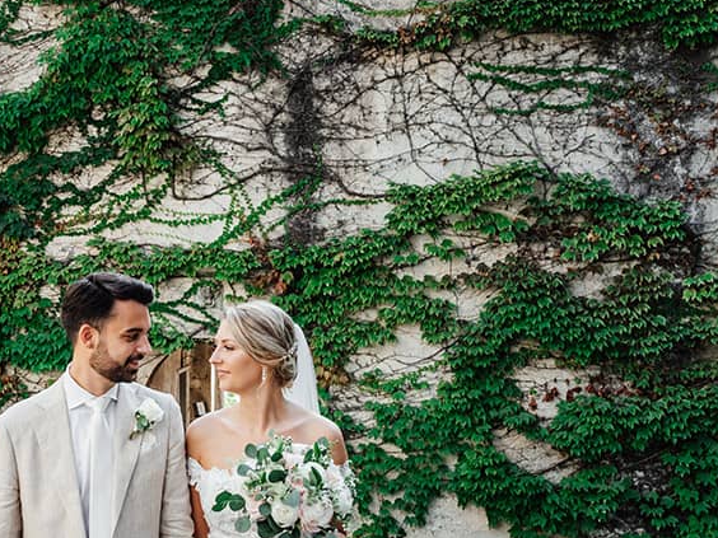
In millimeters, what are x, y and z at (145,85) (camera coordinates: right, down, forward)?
(-1964, -1691, 8883)

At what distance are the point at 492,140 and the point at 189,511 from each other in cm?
630

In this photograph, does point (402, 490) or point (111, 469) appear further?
point (402, 490)

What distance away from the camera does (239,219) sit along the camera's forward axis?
29.7ft

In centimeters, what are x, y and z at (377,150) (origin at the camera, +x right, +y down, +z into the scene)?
(16, -110, 915)

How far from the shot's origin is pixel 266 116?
9.15m

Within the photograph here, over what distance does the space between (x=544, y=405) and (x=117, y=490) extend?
620 centimetres

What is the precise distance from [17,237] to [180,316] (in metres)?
1.68

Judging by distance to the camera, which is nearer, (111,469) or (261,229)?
(111,469)

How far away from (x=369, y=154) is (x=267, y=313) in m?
5.53

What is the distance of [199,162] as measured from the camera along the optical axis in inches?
357

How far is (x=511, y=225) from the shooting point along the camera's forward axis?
8.97m

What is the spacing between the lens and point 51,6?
9069 mm

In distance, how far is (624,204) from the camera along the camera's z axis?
8.95 meters

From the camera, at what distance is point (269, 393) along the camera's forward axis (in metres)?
3.85

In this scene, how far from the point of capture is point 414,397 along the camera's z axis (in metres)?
8.91

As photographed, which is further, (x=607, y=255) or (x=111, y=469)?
(x=607, y=255)

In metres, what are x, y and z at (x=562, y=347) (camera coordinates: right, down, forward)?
(1.73, 0.68, 8.84)

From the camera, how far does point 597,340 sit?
8.80 metres

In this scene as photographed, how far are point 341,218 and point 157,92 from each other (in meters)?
2.07

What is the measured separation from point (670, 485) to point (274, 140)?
4.57m
